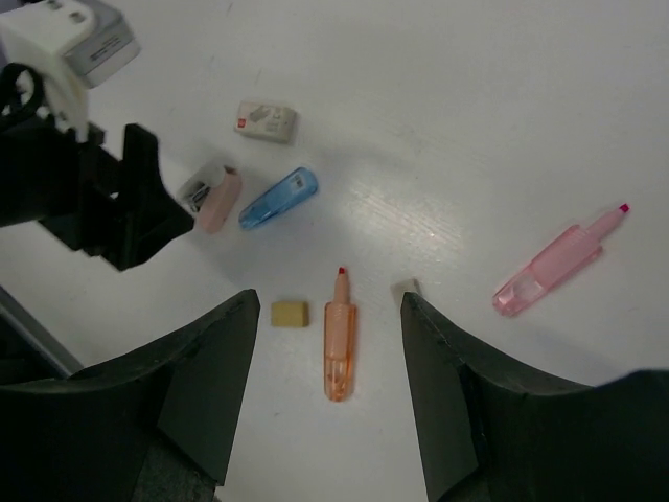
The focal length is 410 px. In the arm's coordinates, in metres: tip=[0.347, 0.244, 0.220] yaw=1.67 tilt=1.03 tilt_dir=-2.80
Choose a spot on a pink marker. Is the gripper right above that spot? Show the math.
Pink marker: at (575, 250)
Spot straight below the gripper: (427, 297)
Offset right in the image ≈ 0.107 m
Offset up in the image ≈ 0.034 m
Image right, in the arm's axes = (cos(yaw), sin(yaw)) = (cos(1.67), sin(1.67)) = (-0.099, 0.995)
Image up, in the arm's axes = (-sin(yaw), cos(yaw)) = (-0.995, -0.099)
Move = offset right × image right + offset up × image up = 0.107 × (-0.099, 0.995) + 0.034 × (-0.995, -0.099) = (-0.044, 0.103) m
New position = tip + move = (0.347, 0.244) + (-0.044, 0.103) = (0.303, 0.347) m
Length of the move = √((-0.044)² + 0.103²) = 0.112 m
Lined up (within 0.02 m)? 0.112 ≥ 0.02, so no
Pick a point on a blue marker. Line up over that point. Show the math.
Blue marker: at (298, 185)
Spot straight below the gripper: (427, 297)
Offset right in the image ≈ -0.111 m
Offset up in the image ≈ 0.098 m
Image right, in the arm's axes = (cos(yaw), sin(yaw)) = (cos(1.67), sin(1.67)) = (-0.099, 0.995)
Image up, in the arm's axes = (-sin(yaw), cos(yaw)) = (-0.995, -0.099)
Move = offset right × image right + offset up × image up = -0.111 × (-0.099, 0.995) + 0.098 × (-0.995, -0.099) = (-0.087, -0.120) m
New position = tip + move = (0.347, 0.244) + (-0.087, -0.120) = (0.260, 0.124) m
Length of the move = √((-0.087)² + (-0.120)²) = 0.148 m
Lined up before moving (within 0.02 m)? 0.148 ≥ 0.02, so no
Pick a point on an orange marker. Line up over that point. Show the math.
Orange marker: at (340, 313)
Spot straight below the gripper: (427, 297)
Offset right in the image ≈ -0.073 m
Offset up in the image ≈ -0.014 m
Image right, in the arm's axes = (cos(yaw), sin(yaw)) = (cos(1.67), sin(1.67)) = (-0.099, 0.995)
Image up, in the arm's axes = (-sin(yaw), cos(yaw)) = (-0.995, -0.099)
Move = offset right × image right + offset up × image up = -0.073 × (-0.099, 0.995) + (-0.014) × (-0.995, -0.099) = (0.021, -0.071) m
New position = tip + move = (0.347, 0.244) + (0.021, -0.071) = (0.368, 0.173) m
Length of the move = √(0.021² + (-0.071)²) = 0.074 m
Lined up before moving (within 0.02 m)? 0.074 ≥ 0.02, so no
